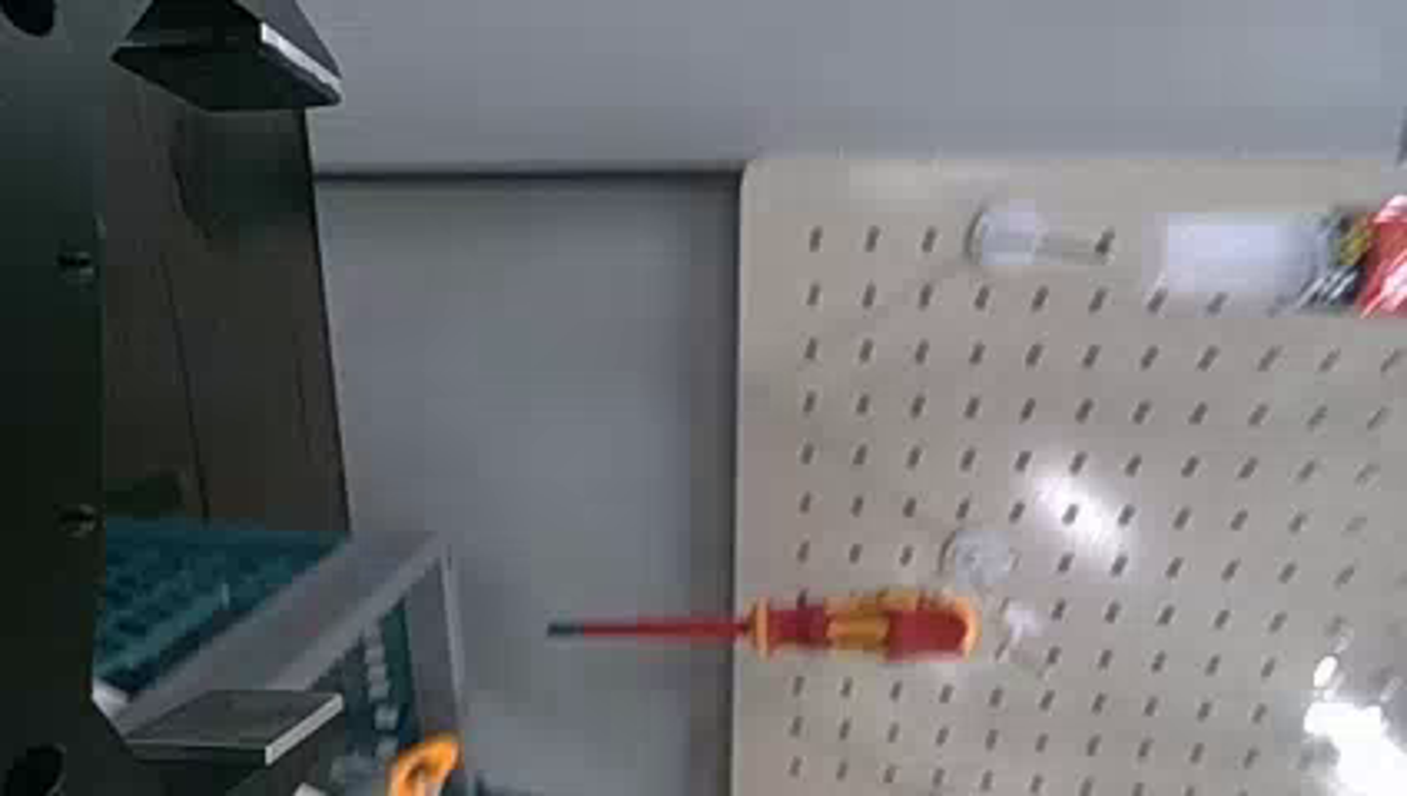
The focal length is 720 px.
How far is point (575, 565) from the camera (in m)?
0.463
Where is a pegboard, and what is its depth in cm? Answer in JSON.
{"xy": [1063, 399], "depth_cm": 37.9}
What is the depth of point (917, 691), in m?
0.426
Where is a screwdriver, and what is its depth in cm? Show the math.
Location: (847, 625)
Edges: (552, 625), (977, 625)
Span in pixels = 977 - 552 = 425 px
Real span ≈ 19.8 cm
Distance from the camera = focal length × real span / span in pixels = 720 × 19.8 / 425 = 33.5 cm
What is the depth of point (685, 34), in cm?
38.3
